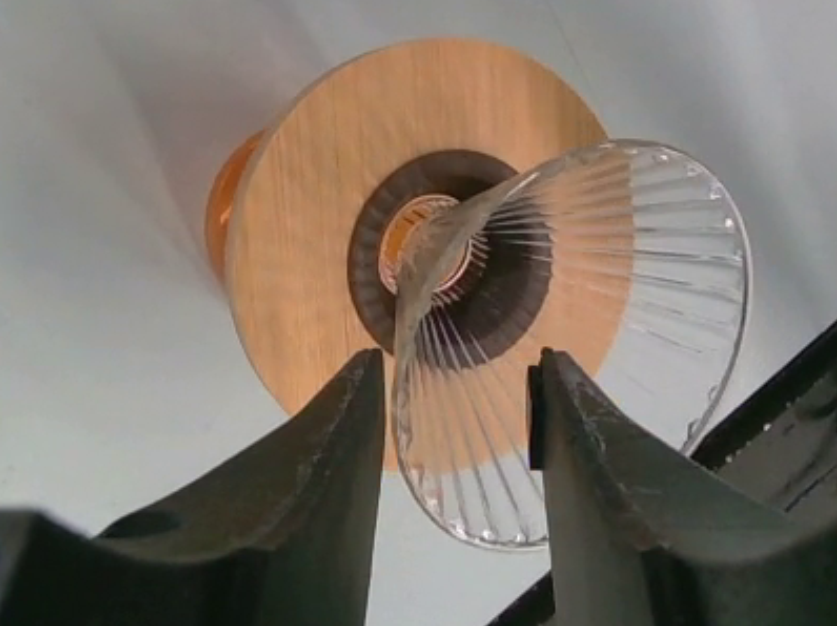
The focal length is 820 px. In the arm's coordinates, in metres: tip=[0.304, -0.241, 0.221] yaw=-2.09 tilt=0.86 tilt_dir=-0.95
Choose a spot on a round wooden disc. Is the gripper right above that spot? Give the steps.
Round wooden disc: pixel (415, 97)
Spot straight below the gripper: (343, 309)
Offset right in the image ≈ 0.021 m
Offset up in the image ≈ 0.054 m
Image right, in the arm's axes = (cos(yaw), sin(yaw)) = (cos(-2.09), sin(-2.09)) = (-0.496, -0.868)
Image up, in the arm's axes = (-sin(yaw), cos(yaw)) = (0.868, -0.496)
Move = offset right · image right + offset up · image up = 0.021 · (-0.496, -0.868) + 0.054 · (0.868, -0.496) = (0.036, -0.045) m
Target = tip + move = (0.304, -0.241) + (0.036, -0.045) = (0.340, -0.286) m
Length of the move = √(0.036² + (-0.045)²) = 0.058 m
Lined up (within 0.02 m)? 0.058 ≥ 0.02, so no
